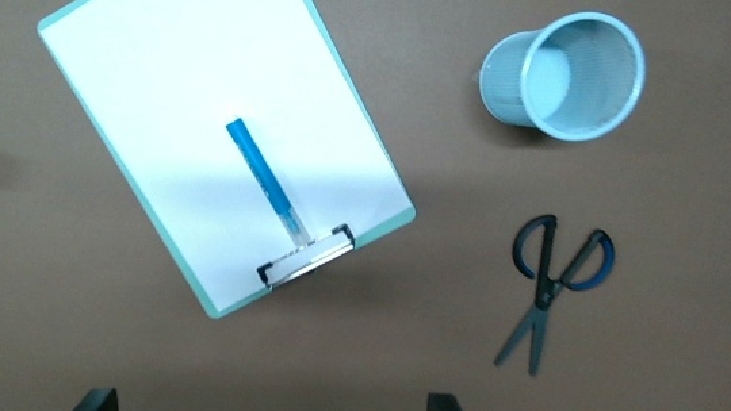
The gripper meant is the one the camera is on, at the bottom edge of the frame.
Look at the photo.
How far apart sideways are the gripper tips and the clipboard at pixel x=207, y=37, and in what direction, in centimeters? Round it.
Roughly 8 centimeters left.
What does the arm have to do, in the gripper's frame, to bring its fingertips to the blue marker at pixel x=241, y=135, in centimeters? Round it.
Shift 5 centimeters left, 10 centimeters up and 31 centimeters forward.
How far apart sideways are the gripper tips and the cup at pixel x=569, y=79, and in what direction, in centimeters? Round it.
Roughly 24 centimeters right.
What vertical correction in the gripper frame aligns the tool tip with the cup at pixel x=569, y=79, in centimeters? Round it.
The gripper's vertical error to the cup at pixel x=569, y=79, expressed in its own frame, is 15 centimeters up.
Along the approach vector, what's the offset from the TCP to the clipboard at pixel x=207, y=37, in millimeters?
About 314 millimeters along the axis.
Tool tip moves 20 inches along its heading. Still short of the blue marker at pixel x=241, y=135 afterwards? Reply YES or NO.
NO
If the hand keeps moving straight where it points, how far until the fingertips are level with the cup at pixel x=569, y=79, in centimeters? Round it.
Close to 31 centimeters.
